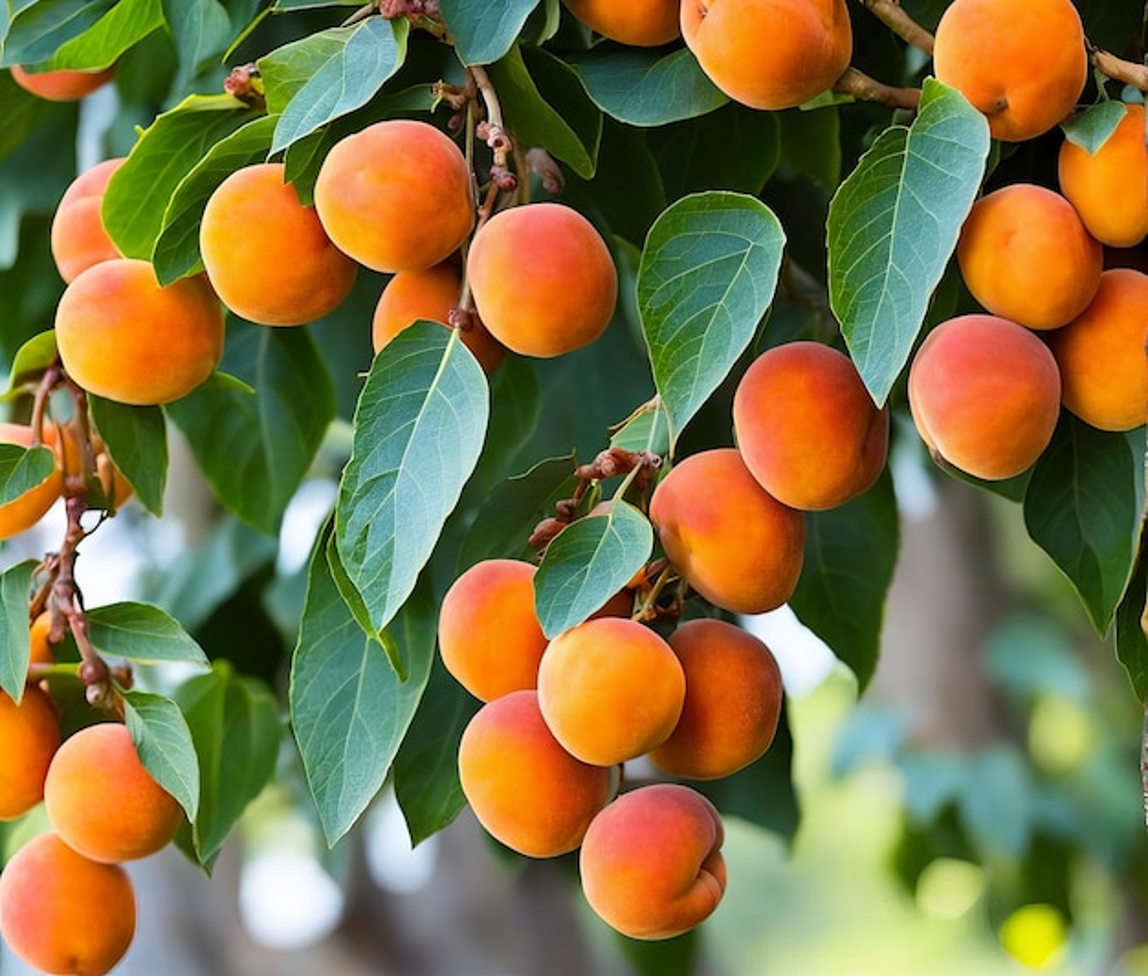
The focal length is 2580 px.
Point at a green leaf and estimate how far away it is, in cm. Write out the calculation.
Position in the image: (901, 230)
Opposite edges: (868, 388), (945, 87)
Span in the image = √((945 − 868)² + (388 − 87)²) = 311 px
True span ≈ 8.1 cm
Depth = focal length × true span / span in the image = 2580 × 8.1 / 311 = 67.2 cm
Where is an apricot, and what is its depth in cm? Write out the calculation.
Position in the image: (138, 332)
Opposite edges: (55, 320), (222, 345)
Span in the image = √((222 − 55)² + (345 − 320)²) = 169 px
True span ≈ 5.1 cm
Depth = focal length × true span / span in the image = 2580 × 5.1 / 169 = 77.9 cm
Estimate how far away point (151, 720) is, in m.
0.783
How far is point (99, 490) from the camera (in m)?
0.842
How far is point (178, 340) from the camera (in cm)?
77.7
